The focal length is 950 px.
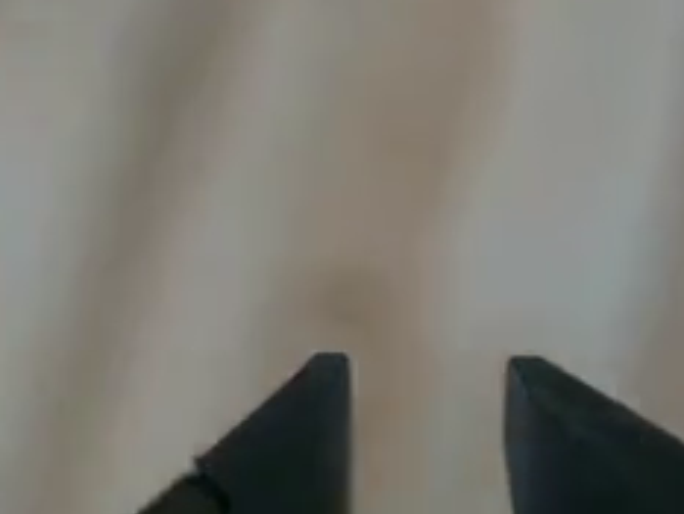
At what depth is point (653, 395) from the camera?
22.0cm

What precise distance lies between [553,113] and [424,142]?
32 mm

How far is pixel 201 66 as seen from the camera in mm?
242

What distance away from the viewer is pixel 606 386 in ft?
0.725

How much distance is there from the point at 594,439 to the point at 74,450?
0.179 m

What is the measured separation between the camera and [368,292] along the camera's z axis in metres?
0.230

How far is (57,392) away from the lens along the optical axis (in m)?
0.237

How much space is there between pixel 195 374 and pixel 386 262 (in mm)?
54

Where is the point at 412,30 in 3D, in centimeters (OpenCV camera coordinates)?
(1.8, -5.7, 23.6)

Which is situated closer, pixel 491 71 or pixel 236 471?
pixel 236 471

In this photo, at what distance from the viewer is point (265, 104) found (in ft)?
0.784

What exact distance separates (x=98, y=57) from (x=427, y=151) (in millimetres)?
89

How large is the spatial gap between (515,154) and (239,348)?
0.268 ft

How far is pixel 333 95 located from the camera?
0.237 meters

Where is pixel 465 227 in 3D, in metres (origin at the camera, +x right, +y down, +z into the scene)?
(0.030, -0.007, 0.229)

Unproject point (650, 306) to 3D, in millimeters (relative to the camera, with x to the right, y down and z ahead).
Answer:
(72, 12, 222)

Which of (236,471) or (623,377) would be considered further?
(623,377)

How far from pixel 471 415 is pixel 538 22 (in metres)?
0.097

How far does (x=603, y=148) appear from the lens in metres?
0.227

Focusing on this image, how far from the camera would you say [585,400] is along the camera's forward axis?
9.3cm
